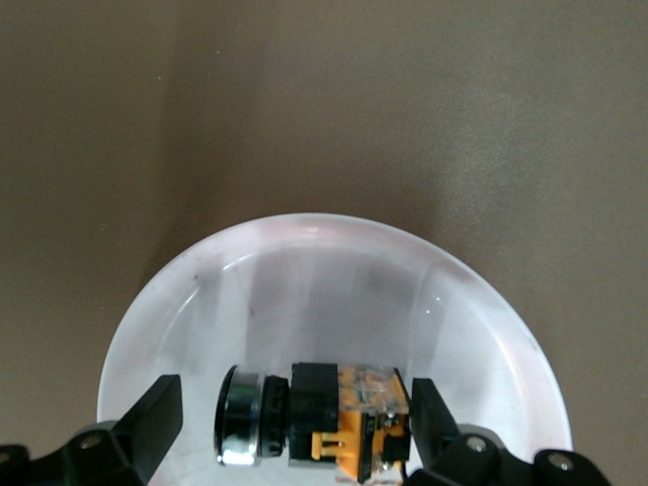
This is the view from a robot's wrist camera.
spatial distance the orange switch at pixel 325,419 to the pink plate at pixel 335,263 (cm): 5.8
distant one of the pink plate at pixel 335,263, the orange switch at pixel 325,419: pink plate
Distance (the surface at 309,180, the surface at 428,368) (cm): 9.0
